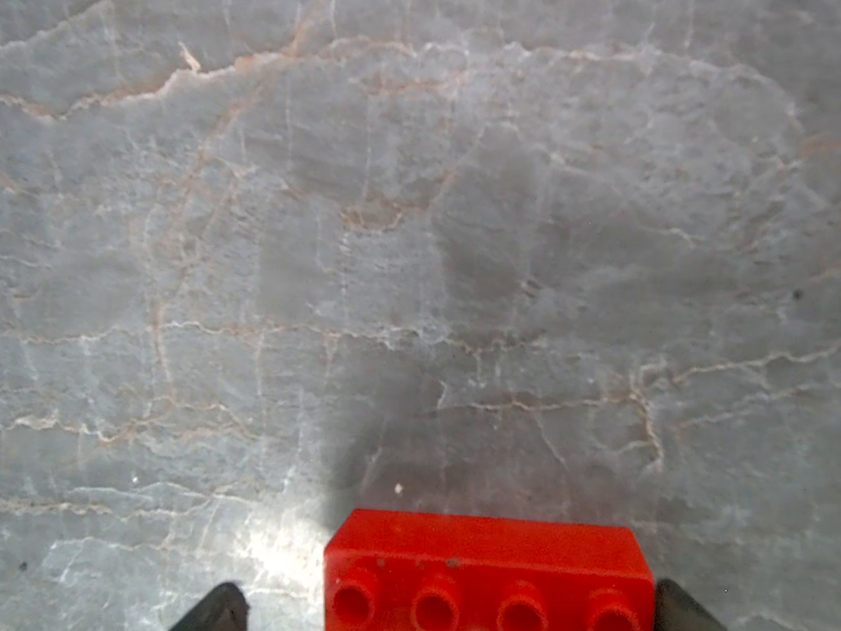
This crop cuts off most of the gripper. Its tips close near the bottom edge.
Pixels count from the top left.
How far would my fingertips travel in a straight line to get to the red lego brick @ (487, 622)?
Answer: Distance from the fingertips to the red lego brick @ (487, 622): 0.009m.
